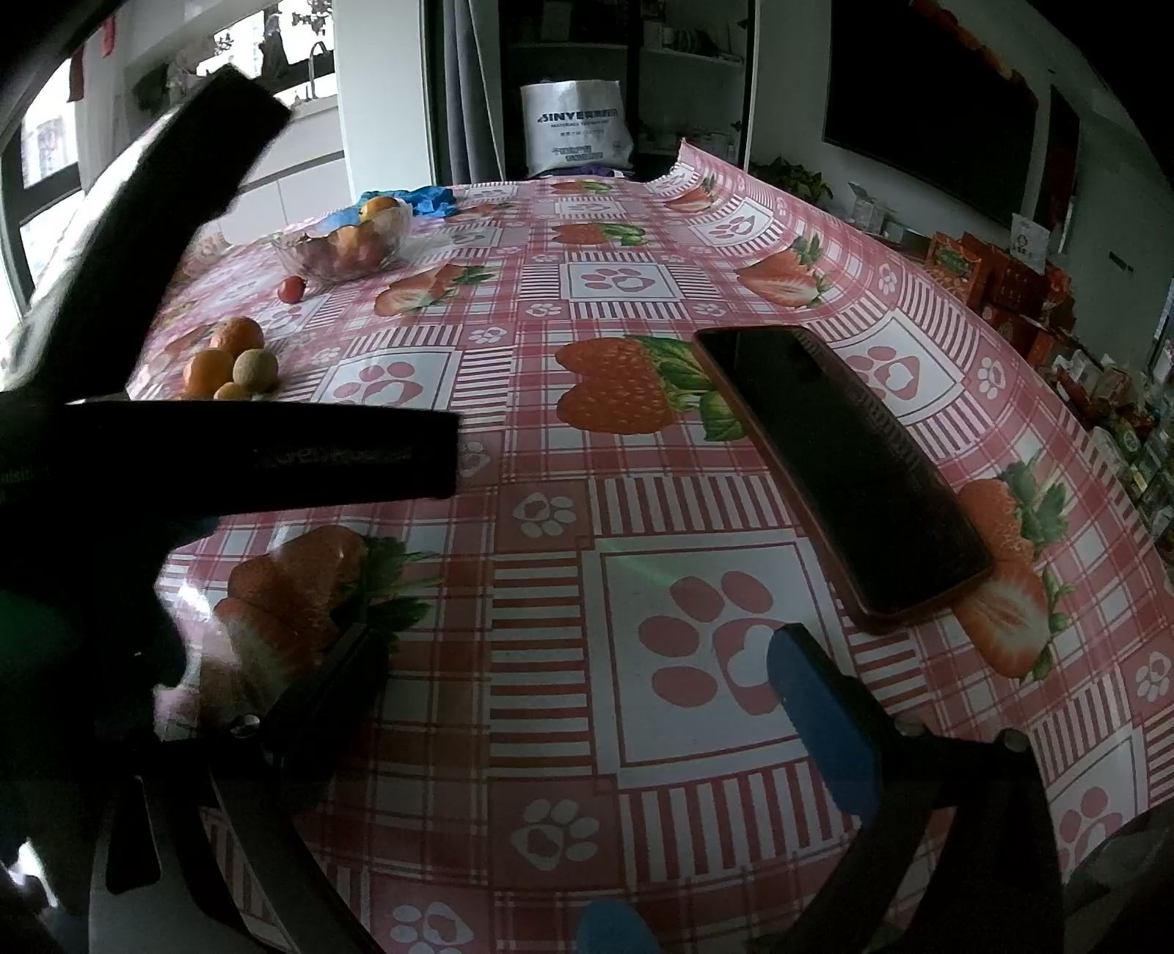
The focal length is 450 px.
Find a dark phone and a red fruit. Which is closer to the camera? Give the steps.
Dark phone: pixel (899, 548), depth ≈ 12.0 cm
Red fruit: pixel (596, 405), depth ≈ 18.1 cm
Compare the depths: 12.0 < 18.1
Answer: dark phone
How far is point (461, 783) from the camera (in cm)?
9.0
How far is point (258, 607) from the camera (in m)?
0.117
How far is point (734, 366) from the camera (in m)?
0.186
